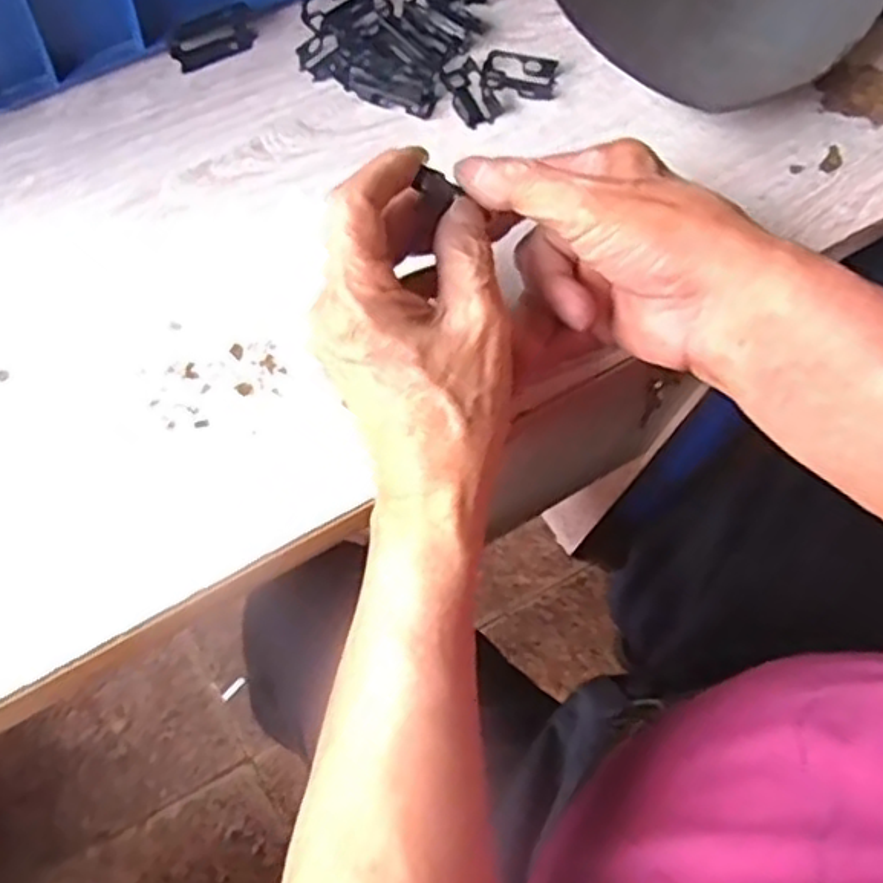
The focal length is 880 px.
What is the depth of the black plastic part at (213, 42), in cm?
47.7
